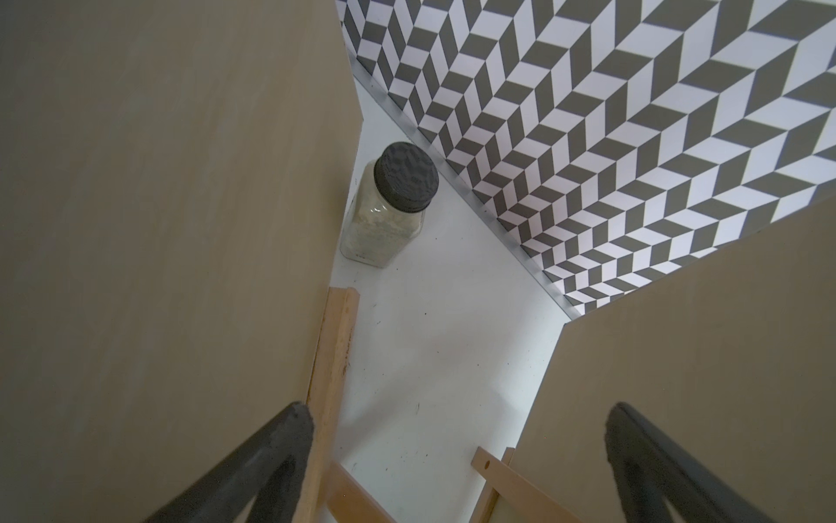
how much do i slide the jaws over and up or down so they're lined up on the black lid @ x=405, y=169
Roughly is fine.
left by 2 centimeters / up by 5 centimeters
The black lid @ x=405, y=169: still ahead of the fingertips after they advance 20 centimeters in the direction they face?
no
